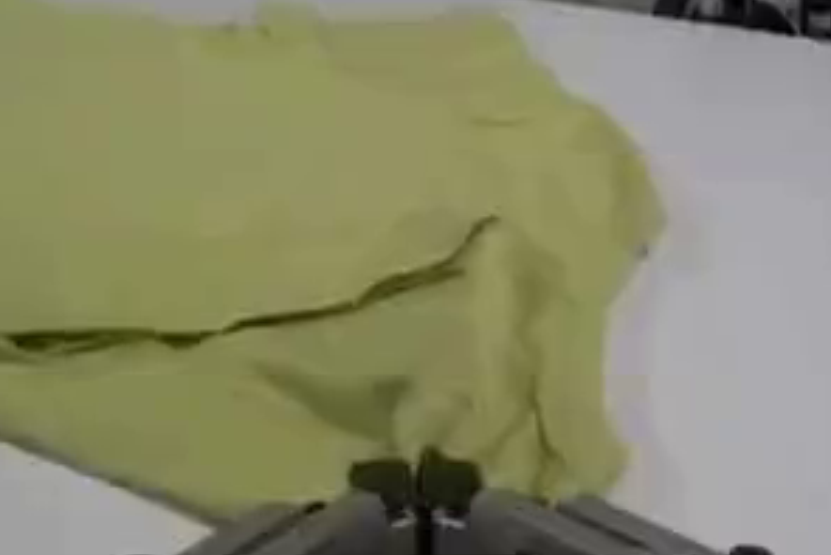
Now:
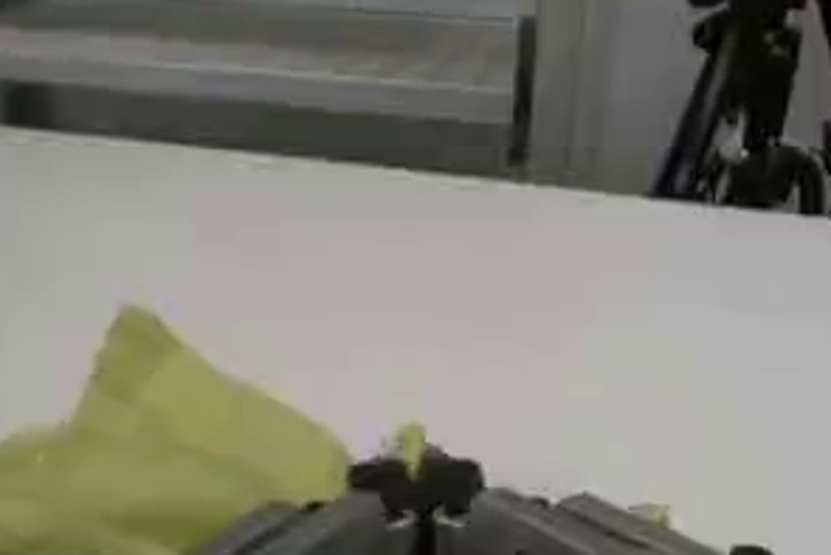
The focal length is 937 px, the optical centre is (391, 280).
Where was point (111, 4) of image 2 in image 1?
out of view
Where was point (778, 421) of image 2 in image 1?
[693, 176]
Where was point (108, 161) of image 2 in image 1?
out of view
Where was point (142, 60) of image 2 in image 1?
out of view
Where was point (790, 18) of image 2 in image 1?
out of view
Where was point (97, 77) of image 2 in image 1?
out of view
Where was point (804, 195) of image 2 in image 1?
hidden
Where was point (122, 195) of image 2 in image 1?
out of view
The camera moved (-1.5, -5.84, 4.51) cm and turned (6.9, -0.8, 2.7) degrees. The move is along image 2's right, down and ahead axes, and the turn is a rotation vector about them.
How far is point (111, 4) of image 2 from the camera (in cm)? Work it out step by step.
Match in image 1: out of view, so can't triangulate
Depth by eye ≈ 149.6 cm
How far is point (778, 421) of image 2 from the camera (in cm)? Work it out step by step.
Match in image 1: (693, 176)
Lens distortion: small
Without the rotation = (693, 176) rotated by (-6.9, 0.8, -2.7) degrees = (703, 275)
Parallax in y = 275 - 421 = -146 px
Pixels from centre = 275 - 280 = -5 px
Depth = (focal length × move down - pixels from centre × move ahead) / parallax = (937 × (-5.84) - (-5) × 4.51) / (-146) = (-5472.08 - (-22.55)) / (-146) = -5449.53 / (-146) = 37.3 cm
